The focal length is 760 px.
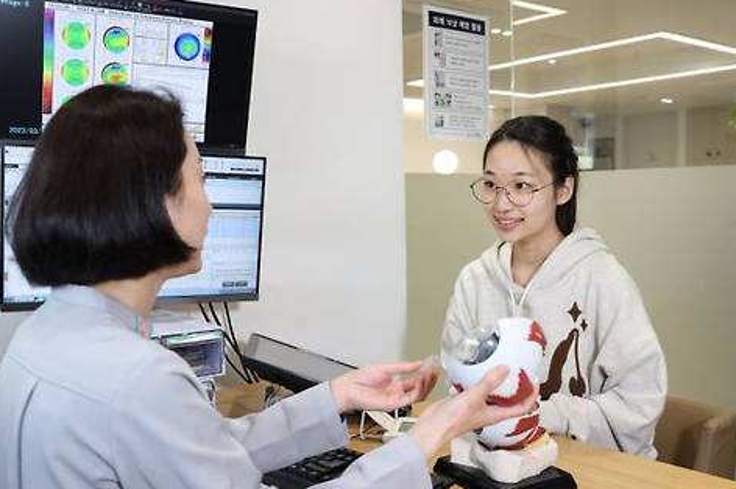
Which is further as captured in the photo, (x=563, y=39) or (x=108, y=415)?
(x=563, y=39)

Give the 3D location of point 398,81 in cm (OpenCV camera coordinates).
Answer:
(10, -52, 246)

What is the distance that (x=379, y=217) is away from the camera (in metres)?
2.44

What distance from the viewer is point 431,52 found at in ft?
8.77

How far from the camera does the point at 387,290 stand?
2.47m

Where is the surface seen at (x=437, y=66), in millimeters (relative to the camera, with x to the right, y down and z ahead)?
(241, -624, 2680)

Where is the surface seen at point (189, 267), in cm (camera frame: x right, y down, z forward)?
(-25, 3, 103)

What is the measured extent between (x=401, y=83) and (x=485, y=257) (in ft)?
2.30

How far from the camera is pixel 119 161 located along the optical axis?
89cm

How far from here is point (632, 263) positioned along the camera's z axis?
310 cm

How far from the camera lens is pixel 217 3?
2.03 m

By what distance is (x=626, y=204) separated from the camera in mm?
3077

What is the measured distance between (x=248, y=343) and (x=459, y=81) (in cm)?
130

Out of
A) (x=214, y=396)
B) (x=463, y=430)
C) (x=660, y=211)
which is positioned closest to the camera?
(x=463, y=430)

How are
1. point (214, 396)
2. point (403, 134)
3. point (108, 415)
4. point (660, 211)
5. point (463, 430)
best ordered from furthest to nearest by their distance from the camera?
point (660, 211) → point (403, 134) → point (214, 396) → point (463, 430) → point (108, 415)

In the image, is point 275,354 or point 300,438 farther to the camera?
point 275,354

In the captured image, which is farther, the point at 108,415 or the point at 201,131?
the point at 201,131

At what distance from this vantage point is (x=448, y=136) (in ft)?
9.00

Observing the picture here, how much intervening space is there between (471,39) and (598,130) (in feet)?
2.29

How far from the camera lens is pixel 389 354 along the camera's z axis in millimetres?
2492

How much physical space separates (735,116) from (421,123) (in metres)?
1.09

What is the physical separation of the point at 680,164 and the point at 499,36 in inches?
34.3

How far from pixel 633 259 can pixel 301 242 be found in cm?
152
